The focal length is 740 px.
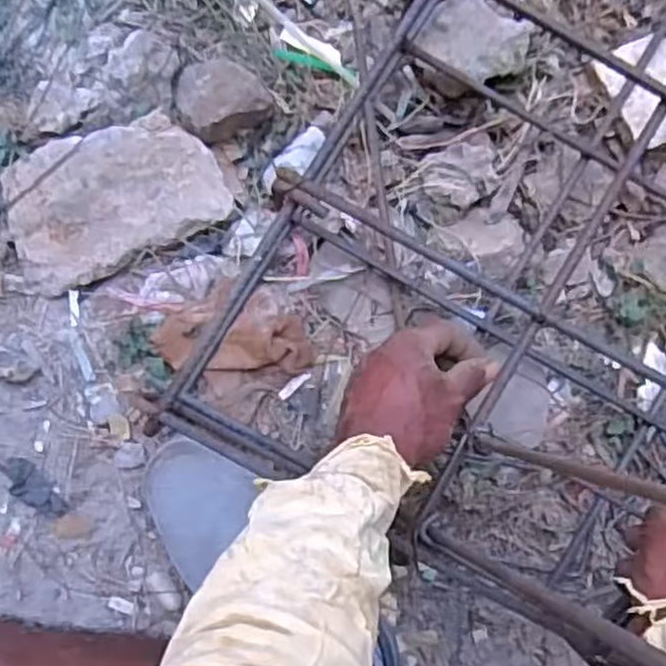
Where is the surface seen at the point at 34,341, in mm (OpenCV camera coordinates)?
(-254, 7, 631)

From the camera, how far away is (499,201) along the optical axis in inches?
27.21

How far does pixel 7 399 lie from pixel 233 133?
30.2 cm

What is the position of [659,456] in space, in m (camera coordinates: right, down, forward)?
(0.310, 0.117, 0.704)

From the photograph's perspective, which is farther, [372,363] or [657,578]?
[372,363]

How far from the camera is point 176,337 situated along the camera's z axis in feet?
2.081

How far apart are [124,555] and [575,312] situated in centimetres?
46.4

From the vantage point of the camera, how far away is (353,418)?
449 millimetres

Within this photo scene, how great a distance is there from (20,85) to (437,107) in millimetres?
369

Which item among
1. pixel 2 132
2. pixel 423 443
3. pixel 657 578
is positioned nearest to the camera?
pixel 657 578

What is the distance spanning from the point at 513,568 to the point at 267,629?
1.401ft

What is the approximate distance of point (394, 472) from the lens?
1.367 ft

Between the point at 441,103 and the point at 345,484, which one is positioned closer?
the point at 345,484

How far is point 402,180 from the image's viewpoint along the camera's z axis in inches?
26.66

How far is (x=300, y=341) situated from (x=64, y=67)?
31.6 centimetres

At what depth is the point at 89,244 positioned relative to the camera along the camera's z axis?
0.625 metres

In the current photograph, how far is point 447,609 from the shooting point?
65.8 centimetres

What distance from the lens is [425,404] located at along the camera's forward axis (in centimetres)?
45.4

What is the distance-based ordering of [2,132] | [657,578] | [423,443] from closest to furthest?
1. [657,578]
2. [423,443]
3. [2,132]

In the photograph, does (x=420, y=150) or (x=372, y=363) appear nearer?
(x=372, y=363)

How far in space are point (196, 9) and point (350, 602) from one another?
1.779 ft

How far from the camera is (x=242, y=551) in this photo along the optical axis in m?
0.346

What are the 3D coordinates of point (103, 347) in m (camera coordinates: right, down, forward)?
(-0.196, 0.012, 0.637)
